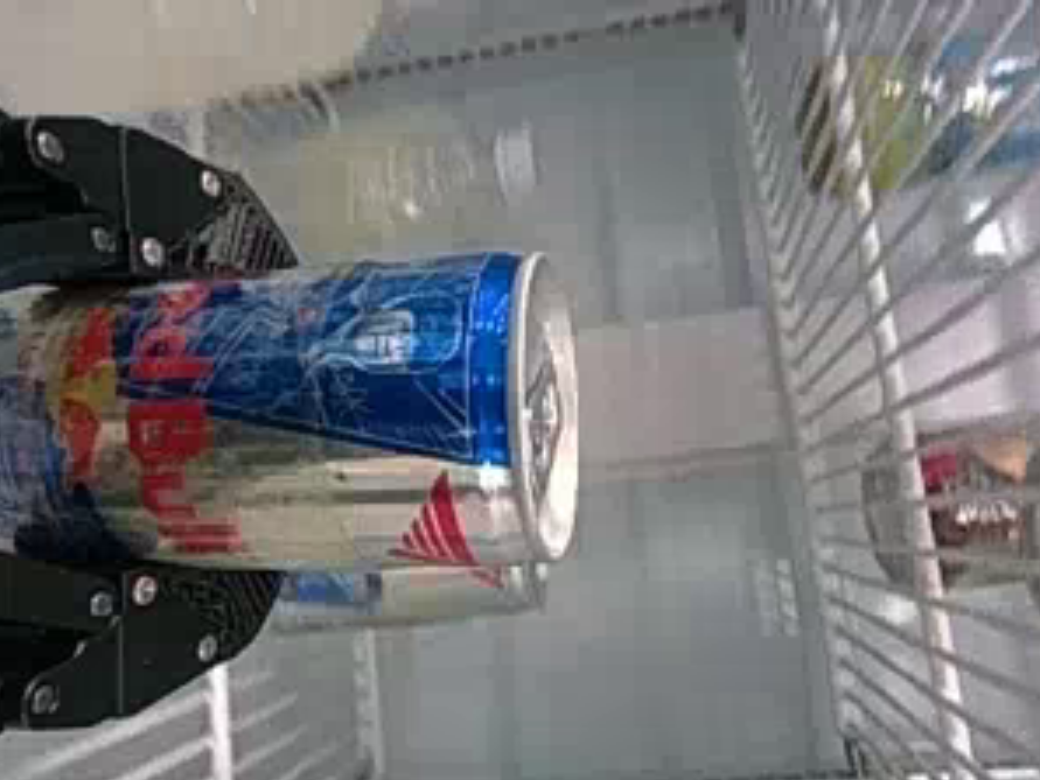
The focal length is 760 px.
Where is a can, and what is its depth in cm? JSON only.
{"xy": [306, 417], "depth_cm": 11.4}
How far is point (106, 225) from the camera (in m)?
0.125
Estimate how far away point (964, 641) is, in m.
0.449
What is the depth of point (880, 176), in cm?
33.2
